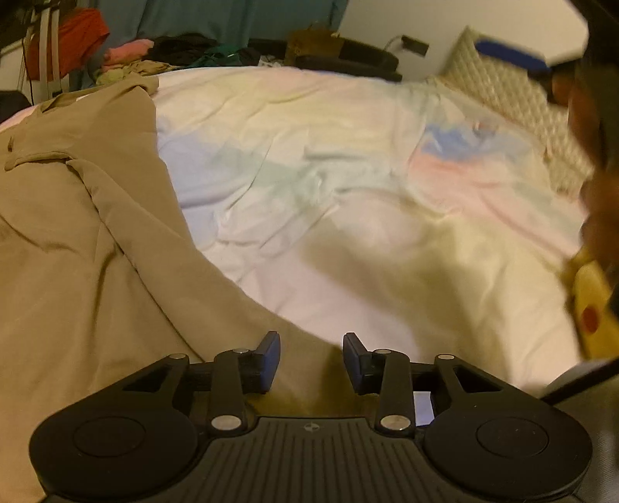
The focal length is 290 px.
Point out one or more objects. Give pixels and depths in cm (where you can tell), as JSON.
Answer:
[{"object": "blurred person", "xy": [596, 194]}, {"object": "pastel bedsheet", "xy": [329, 174], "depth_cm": 29.4}, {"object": "tan garment", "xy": [77, 240], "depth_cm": 15.5}, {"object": "quilted headboard", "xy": [515, 101], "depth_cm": 82.2}]

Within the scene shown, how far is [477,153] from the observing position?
1.720 ft

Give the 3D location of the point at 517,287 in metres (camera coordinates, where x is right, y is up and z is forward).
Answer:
(0.224, -0.021, 0.254)

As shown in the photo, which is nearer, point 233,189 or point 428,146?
point 233,189

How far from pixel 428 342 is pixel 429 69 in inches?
62.83

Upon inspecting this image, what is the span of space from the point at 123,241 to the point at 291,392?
0.456ft

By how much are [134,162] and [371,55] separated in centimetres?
162.7

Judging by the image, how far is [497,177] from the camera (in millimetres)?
473

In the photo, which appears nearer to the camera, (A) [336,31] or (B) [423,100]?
(B) [423,100]

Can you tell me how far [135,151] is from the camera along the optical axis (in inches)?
9.18

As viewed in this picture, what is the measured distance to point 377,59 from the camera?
1283 millimetres

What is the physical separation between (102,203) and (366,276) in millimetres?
211

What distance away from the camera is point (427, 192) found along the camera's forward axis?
0.35m

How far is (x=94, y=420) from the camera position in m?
0.05

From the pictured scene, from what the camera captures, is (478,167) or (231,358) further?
(478,167)

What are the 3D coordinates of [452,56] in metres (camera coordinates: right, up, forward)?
(0.671, 1.004, 0.965)

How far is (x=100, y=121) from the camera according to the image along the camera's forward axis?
24.2cm

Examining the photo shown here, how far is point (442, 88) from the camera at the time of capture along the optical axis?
911 mm
